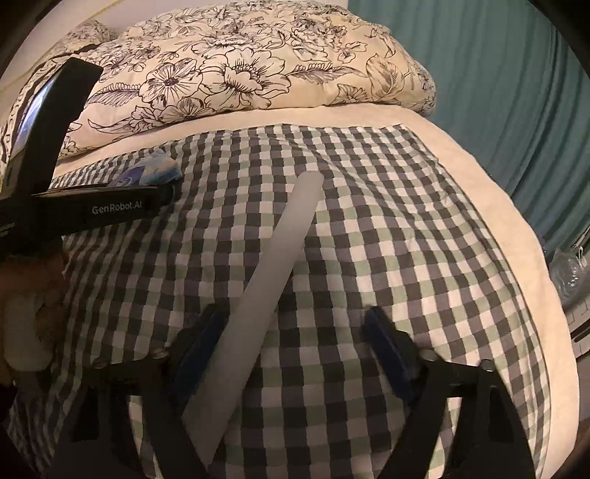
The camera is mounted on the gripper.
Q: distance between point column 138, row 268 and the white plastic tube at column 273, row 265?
Around 9.5 centimetres.
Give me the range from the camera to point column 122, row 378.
Around 5.1 centimetres.
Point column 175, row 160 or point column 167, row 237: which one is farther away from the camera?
Point column 175, row 160.
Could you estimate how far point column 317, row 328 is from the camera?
Around 10.6 centimetres.
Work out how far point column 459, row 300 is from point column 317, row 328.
Around 8.9 centimetres.
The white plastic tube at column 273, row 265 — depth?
Around 12.6 centimetres.
